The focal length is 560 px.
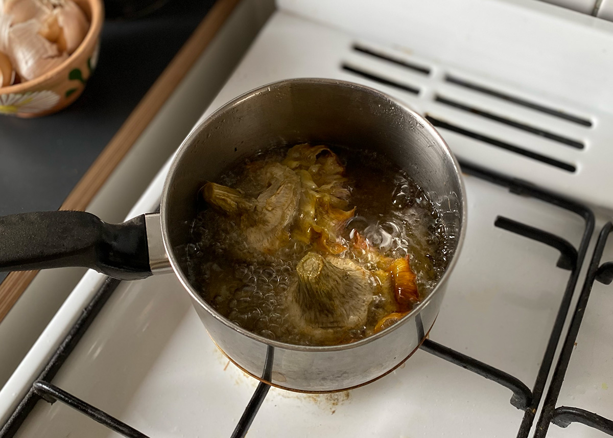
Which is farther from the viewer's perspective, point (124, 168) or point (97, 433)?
point (124, 168)

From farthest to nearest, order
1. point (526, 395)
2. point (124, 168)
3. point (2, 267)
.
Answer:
point (124, 168) → point (526, 395) → point (2, 267)

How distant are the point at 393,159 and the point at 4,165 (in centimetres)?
39

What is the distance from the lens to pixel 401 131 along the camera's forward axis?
1.49ft

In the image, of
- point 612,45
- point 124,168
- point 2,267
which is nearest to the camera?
point 2,267

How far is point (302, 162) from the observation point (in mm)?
487

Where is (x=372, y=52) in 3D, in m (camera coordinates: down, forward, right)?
(-0.19, 0.62, 0.07)

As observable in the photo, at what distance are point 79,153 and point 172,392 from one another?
0.27 m

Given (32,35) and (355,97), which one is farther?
(32,35)

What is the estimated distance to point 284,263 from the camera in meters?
0.44

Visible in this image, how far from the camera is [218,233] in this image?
462 millimetres

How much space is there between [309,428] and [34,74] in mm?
419

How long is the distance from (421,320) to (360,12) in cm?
37

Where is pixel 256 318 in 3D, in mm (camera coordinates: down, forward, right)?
(76, 426, -38)

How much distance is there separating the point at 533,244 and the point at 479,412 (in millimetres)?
167

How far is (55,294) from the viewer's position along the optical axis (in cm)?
55

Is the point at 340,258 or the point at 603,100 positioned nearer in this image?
the point at 340,258

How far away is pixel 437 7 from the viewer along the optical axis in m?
0.56

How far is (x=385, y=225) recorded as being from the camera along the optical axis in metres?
0.46

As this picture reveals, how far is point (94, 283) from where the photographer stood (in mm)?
486

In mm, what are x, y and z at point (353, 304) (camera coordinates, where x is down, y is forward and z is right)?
(61, 399, 34)

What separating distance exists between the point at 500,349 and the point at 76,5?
535 millimetres

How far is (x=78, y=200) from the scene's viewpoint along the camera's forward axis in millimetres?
553
